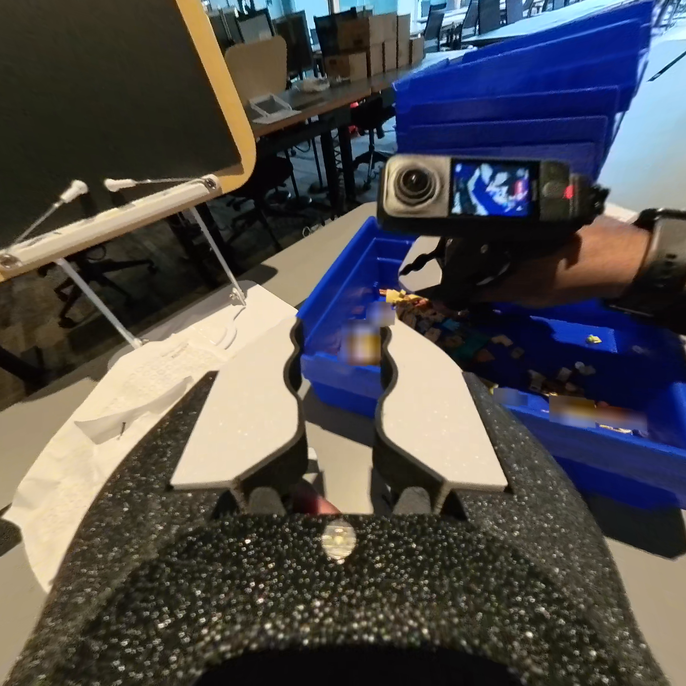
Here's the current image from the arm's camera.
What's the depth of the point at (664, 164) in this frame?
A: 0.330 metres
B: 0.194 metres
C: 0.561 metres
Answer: C
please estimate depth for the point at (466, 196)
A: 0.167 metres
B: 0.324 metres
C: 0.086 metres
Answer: A
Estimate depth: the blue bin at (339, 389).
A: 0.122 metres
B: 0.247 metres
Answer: B
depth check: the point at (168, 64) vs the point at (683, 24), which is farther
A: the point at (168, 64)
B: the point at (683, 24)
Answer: B
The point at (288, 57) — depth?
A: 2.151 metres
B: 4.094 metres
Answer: A
